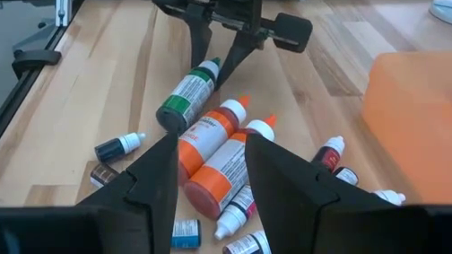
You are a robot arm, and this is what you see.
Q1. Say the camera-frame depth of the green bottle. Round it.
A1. Approx. 0.29 m

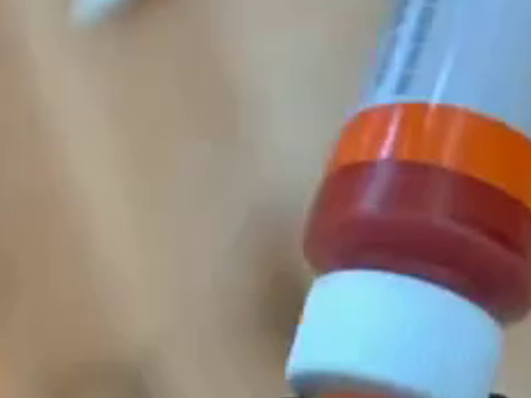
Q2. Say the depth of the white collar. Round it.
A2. Approx. 0.09 m

